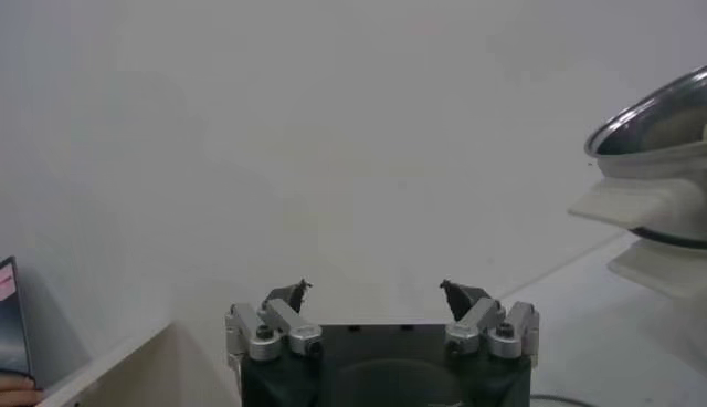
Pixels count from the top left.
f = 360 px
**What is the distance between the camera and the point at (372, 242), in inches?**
23.8 inches.

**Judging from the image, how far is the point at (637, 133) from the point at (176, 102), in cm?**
62.2 centimeters.

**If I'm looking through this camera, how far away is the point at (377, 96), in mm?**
569 millimeters.

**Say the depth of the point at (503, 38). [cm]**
54.8 centimeters.

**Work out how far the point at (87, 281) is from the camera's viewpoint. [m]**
0.638 meters.

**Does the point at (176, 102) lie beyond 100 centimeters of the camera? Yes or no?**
No.

